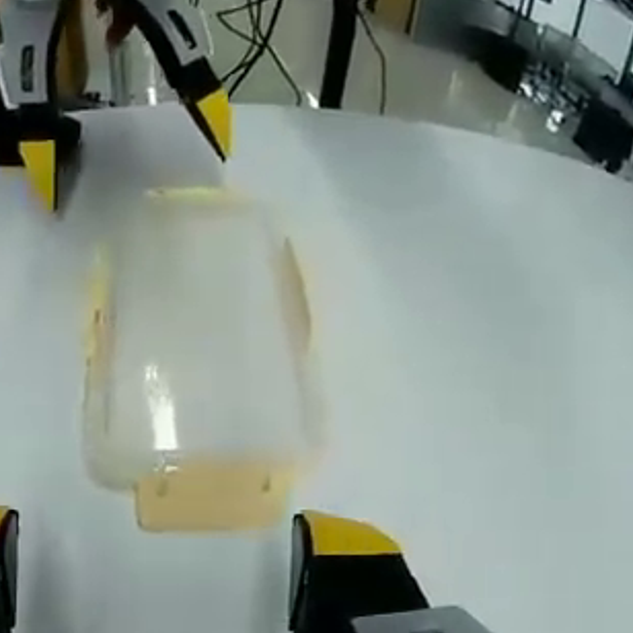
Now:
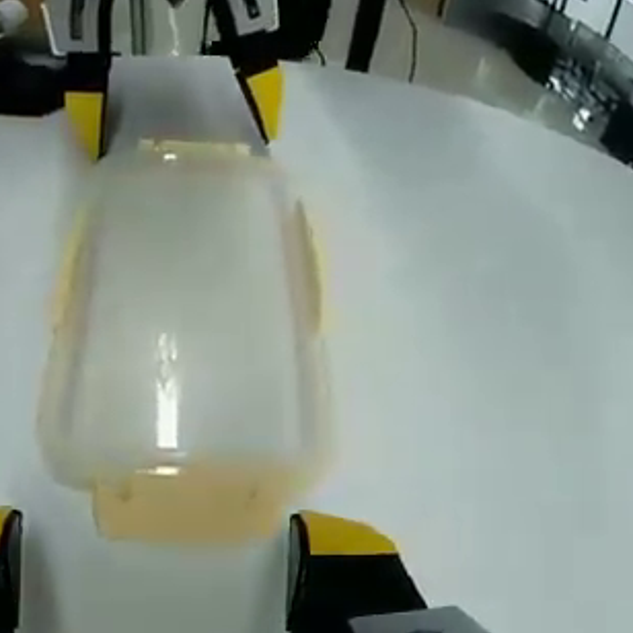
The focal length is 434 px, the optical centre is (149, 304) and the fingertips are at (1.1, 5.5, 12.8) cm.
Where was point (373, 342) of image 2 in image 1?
[356, 351]
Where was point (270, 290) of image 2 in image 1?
[265, 314]
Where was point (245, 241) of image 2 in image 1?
[242, 273]
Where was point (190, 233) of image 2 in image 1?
[194, 269]
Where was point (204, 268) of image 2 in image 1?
[209, 298]
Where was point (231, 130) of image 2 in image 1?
[216, 174]
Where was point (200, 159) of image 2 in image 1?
[199, 203]
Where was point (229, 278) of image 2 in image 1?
[226, 304]
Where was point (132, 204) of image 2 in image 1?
[142, 245]
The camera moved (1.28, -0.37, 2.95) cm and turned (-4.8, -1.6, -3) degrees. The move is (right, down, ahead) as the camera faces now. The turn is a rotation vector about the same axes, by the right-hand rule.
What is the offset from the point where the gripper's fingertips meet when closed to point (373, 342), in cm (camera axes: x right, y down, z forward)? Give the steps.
In image 1: (356, 351)
Lens distortion: too large to triangulate
Depth by eye: about 17.3 cm
Right of the camera: about 9.8 cm
Down from the camera: about 1.7 cm
From the fingertips = (right, down, depth) - fingertips = (9.8, 1.7, 17.3) - (1.1, 5.5, 12.8) = (8.7, -3.8, 4.5) cm
Between the fingers? no
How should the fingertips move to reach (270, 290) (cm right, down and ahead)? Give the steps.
In image 1: (265, 314)
Lens distortion: small
Without the rotation = (265, 314) rotated by (4.8, 1.6, 3) degrees = (278, 284)
Disparity in x = 278 - 270 = 8 px, too small to triangulate
Depth by eye: about 18.9 cm
Right of the camera = (x - centre x) * depth / focal length = (270 - 149) * 18.9 / 434 = 5.3 cm
Down from the camera = (y - centre y) * depth / focal length = (290 - 304) * 18.9 / 434 = -0.6 cm
From the fingertips = (right, down, depth) - fingertips = (5.3, -0.6, 18.9) - (1.1, 5.5, 12.8) = (4.2, -6.1, 6.1) cm
Between the fingers? no
